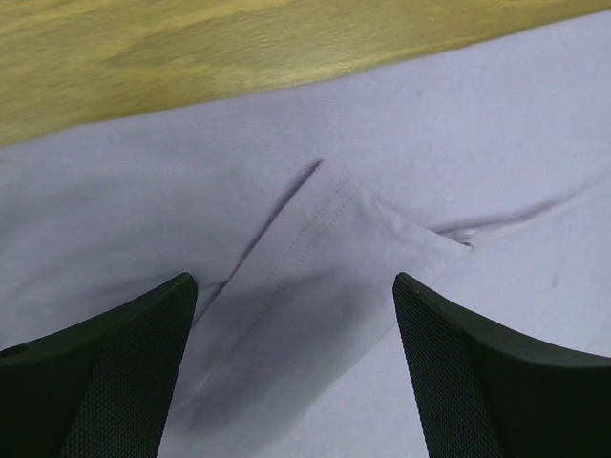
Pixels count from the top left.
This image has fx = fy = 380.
Input: From the camera, how far is the spot at pixel (497, 359)? In inches, please. Format: JSON
Output: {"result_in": 2.7}
Input: How far is the spot at pixel (293, 157) from where the picture was taken? In inches, please. Format: JSON
Output: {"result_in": 6.4}
Input: Quick sanity check: the spot at pixel (432, 299) more than 9 inches out from the camera? Format: JSON
Output: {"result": false}
Input: which one closer to camera, the spot at pixel (302, 52) or the spot at pixel (73, 166)? Format: JSON
Output: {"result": "spot at pixel (73, 166)"}
